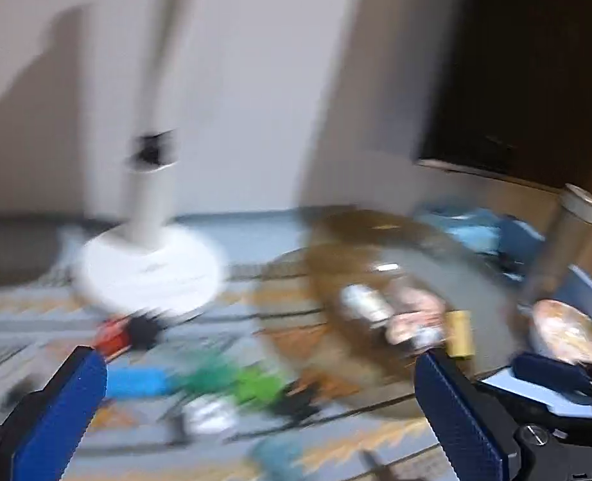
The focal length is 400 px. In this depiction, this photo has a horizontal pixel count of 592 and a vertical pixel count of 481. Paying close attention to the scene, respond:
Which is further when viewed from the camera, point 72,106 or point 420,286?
point 420,286

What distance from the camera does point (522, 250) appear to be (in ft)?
2.087

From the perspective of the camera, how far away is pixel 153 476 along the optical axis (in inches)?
8.88

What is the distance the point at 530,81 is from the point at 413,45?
6.79 inches

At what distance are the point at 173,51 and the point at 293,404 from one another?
32.0 cm

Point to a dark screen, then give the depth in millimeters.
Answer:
[550,36], 415 millimeters

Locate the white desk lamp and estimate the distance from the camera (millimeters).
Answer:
(149, 267), 386 millimeters

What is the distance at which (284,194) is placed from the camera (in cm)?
53.2

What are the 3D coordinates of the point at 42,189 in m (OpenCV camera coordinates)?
(-0.297, -0.061, 0.394)

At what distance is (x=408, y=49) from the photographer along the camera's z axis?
18.54 inches

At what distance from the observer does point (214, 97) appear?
0.419 meters

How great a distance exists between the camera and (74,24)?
0.311m

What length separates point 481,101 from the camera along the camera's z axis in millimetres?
432

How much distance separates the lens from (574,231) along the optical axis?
0.480 meters

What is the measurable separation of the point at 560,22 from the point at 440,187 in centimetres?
34.7

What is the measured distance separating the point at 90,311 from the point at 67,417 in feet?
0.958

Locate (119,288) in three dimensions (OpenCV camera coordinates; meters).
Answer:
(-0.169, 0.046, 0.349)

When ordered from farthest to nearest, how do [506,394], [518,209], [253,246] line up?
[518,209]
[253,246]
[506,394]

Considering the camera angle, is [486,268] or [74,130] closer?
[74,130]
